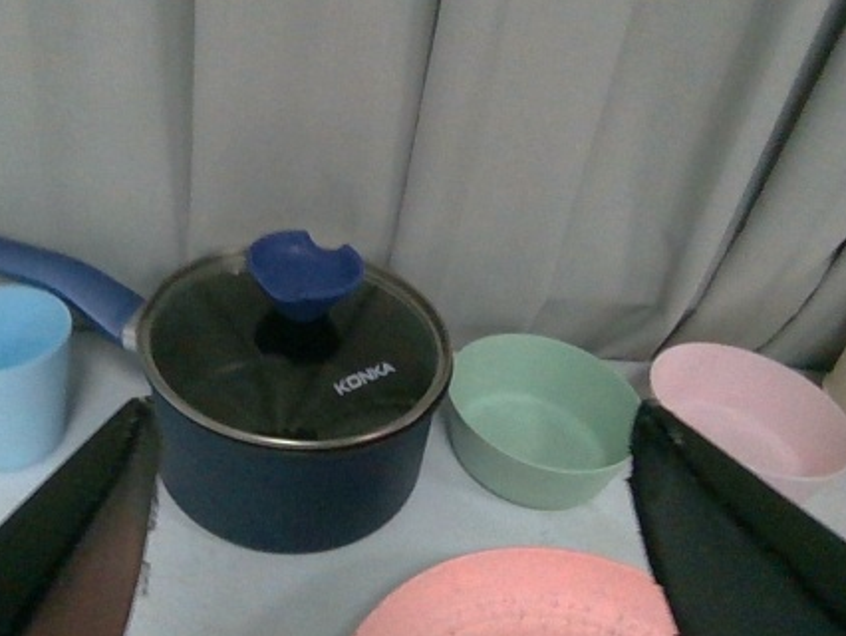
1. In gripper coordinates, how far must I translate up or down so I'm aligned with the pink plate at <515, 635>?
Down by 28cm.
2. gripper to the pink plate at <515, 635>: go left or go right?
Right.
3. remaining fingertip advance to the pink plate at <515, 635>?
Roughly 15cm.
